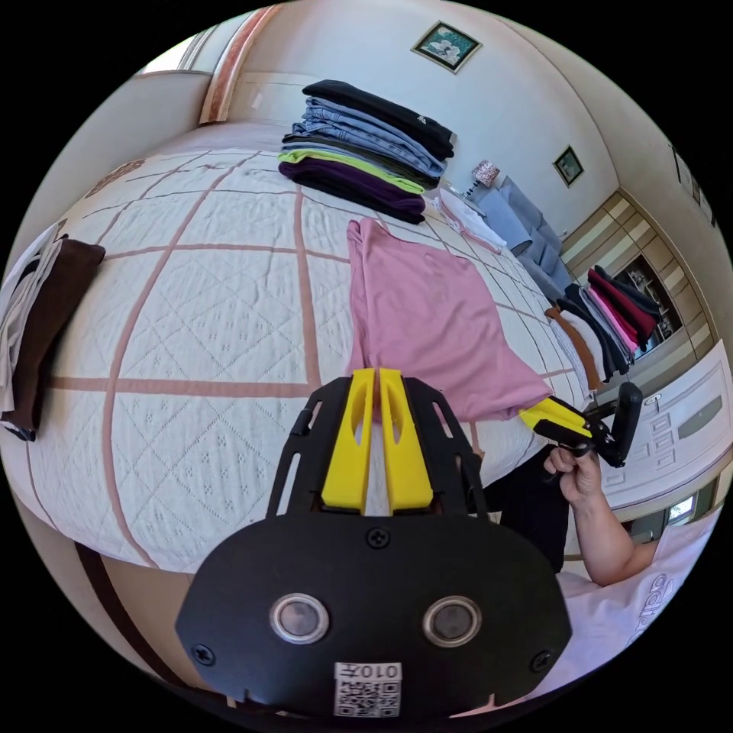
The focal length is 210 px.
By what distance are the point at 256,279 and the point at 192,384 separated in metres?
0.13

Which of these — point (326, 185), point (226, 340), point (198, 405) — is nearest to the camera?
point (198, 405)

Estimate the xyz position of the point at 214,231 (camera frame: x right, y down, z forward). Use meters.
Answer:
(-0.217, -0.200, 0.214)

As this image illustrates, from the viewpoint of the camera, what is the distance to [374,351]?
0.726 ft

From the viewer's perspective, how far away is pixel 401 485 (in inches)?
2.57

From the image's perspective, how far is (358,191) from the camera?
1.293 feet

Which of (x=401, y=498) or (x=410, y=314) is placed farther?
(x=410, y=314)

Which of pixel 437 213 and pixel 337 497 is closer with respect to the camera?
pixel 337 497

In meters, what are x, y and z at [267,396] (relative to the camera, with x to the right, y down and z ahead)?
(-0.081, 0.018, 0.161)

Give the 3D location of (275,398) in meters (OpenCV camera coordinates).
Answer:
(-0.075, 0.019, 0.163)

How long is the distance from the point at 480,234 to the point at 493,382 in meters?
0.66

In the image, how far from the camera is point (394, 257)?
0.981 ft

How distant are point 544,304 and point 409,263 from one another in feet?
2.76

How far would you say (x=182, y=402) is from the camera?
128mm

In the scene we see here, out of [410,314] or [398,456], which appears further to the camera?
[410,314]

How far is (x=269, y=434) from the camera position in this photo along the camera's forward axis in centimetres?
15.1

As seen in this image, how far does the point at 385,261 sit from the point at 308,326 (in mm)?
169

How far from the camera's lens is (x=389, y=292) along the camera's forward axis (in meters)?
0.26

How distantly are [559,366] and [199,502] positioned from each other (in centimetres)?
81.4

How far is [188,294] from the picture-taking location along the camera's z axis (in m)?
0.16

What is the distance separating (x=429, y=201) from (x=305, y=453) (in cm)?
101.1

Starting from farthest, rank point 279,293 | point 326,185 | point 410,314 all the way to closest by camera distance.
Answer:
1. point 326,185
2. point 410,314
3. point 279,293

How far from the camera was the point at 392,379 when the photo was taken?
11.5 cm
